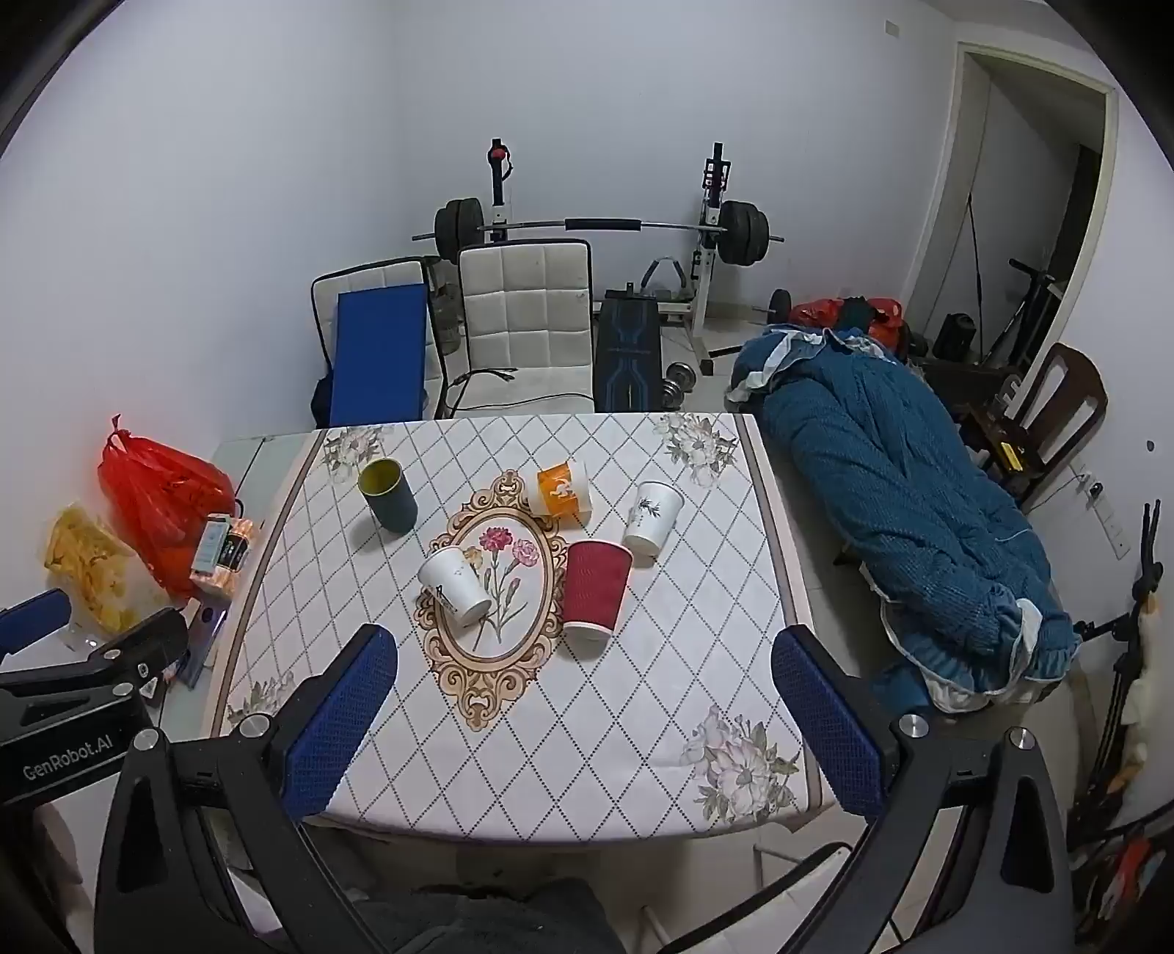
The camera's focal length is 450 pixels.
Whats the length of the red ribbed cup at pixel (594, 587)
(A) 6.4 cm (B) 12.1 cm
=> B
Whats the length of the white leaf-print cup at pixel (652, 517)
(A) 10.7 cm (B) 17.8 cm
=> A
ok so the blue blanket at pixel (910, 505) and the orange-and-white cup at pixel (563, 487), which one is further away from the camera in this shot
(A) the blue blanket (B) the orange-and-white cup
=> A
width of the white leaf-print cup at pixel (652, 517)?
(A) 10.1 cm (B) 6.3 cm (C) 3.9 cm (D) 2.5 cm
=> B
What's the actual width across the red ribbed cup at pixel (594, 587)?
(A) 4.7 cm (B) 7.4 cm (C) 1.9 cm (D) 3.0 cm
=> B
